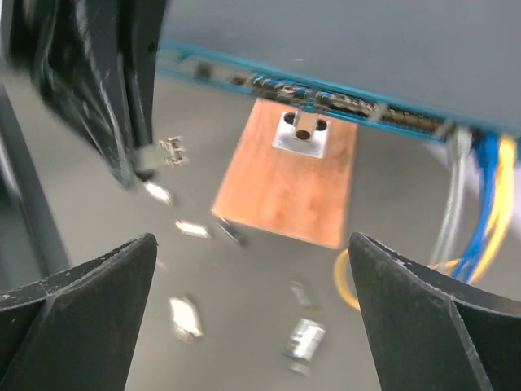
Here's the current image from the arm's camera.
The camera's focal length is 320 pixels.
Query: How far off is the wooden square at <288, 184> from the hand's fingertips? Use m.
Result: The fingertips are 0.440 metres from the wooden square at <288, 184>.
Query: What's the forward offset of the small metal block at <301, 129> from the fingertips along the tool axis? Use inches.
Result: The small metal block at <301, 129> is 14.7 inches ahead.
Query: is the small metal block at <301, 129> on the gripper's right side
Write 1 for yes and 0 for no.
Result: 1
